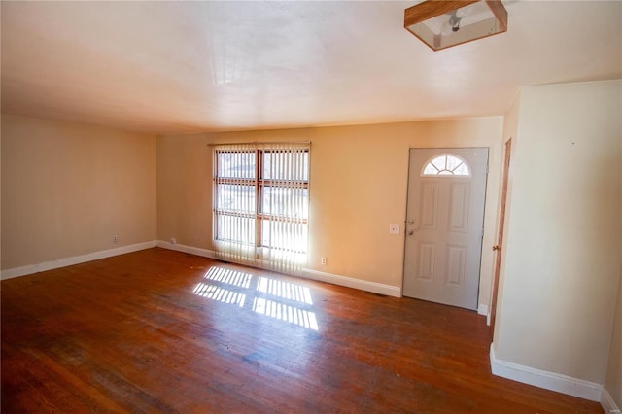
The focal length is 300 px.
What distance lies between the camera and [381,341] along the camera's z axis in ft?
10.3

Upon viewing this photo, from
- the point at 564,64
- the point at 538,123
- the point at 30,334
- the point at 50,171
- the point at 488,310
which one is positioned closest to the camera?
the point at 564,64

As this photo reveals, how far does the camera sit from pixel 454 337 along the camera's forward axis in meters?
3.24

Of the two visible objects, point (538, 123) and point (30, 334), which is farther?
point (30, 334)

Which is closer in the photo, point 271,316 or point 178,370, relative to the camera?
point 178,370

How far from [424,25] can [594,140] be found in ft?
5.88

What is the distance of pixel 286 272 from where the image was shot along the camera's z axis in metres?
5.12

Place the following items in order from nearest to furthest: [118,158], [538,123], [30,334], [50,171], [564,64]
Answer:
[564,64], [538,123], [30,334], [50,171], [118,158]

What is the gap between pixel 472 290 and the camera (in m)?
3.87

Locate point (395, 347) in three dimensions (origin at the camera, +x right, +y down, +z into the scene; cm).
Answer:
(85, 142, 303)

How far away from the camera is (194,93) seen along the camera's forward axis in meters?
2.87

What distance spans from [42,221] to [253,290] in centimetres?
363

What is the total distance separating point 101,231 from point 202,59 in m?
5.06

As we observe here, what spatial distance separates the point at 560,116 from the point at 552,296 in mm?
1423

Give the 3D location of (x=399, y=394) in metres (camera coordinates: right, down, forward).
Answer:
(0.71, 1.49, 2.38)

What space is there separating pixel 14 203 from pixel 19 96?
216cm

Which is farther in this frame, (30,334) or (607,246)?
(30,334)

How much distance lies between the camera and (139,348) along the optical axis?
288cm

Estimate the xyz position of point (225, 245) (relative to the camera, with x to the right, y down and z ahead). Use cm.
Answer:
(-164, 74, 576)

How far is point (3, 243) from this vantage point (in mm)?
4418

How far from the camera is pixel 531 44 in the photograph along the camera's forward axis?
5.45 feet

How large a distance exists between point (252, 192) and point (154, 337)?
2842 millimetres

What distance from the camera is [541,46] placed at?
5.51 feet
